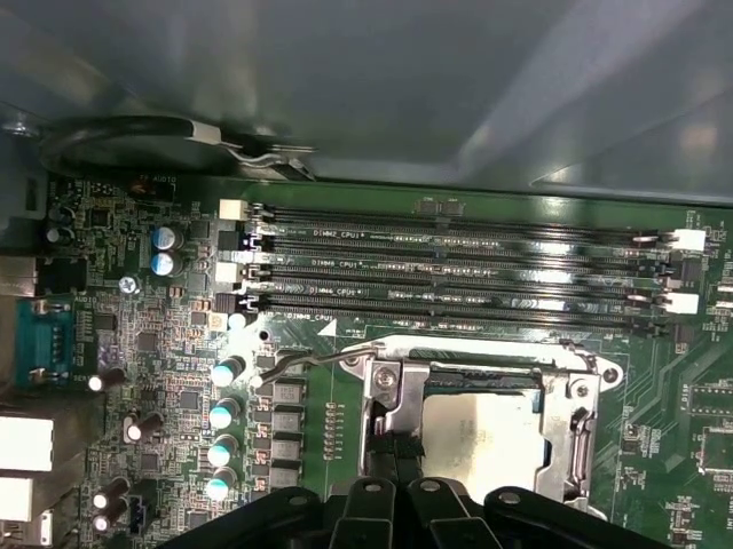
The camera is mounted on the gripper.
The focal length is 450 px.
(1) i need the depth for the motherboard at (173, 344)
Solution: The estimated depth of the motherboard at (173, 344) from the camera is 0.167 m.
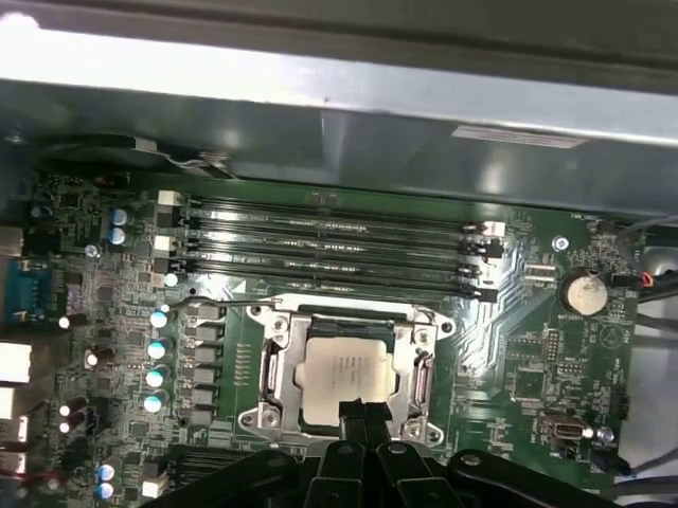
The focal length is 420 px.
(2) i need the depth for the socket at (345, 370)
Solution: The estimated depth of the socket at (345, 370) from the camera is 0.202 m.
